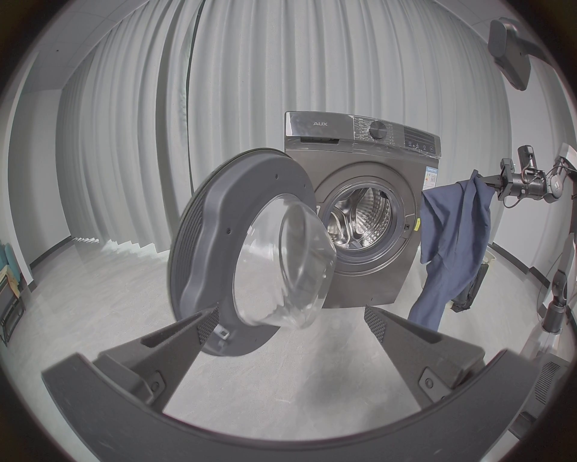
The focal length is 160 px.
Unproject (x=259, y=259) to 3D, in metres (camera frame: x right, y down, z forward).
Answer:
(-0.044, 0.043, 0.232)

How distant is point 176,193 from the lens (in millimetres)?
1034

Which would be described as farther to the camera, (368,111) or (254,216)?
(368,111)

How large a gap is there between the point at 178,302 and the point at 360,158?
1.844ft

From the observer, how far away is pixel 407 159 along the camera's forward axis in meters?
0.426

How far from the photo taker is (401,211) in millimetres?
511

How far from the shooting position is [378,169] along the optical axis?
18.19 inches

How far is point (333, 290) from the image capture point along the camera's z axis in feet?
2.231

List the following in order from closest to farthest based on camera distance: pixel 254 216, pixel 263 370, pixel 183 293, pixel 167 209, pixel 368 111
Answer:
1. pixel 183 293
2. pixel 254 216
3. pixel 263 370
4. pixel 368 111
5. pixel 167 209

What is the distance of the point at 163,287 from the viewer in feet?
2.650

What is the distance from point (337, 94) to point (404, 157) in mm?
717

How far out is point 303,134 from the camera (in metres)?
0.420

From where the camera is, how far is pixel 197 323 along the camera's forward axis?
7.0cm

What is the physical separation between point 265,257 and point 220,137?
1.033 meters

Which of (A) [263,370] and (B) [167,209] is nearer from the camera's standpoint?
(A) [263,370]

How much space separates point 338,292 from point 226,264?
0.629 m

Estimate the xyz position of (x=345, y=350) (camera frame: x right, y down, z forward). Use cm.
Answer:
(23.3, 49.0, 52.2)

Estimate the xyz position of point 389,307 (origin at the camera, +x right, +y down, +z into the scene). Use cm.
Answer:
(54.0, 40.7, 69.0)

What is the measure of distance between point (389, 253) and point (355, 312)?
34.0cm

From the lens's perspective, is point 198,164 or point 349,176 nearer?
point 349,176

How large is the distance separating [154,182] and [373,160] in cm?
135.7

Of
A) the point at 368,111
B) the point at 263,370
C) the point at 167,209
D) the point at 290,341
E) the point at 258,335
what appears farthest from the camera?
the point at 167,209

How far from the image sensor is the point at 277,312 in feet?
0.769
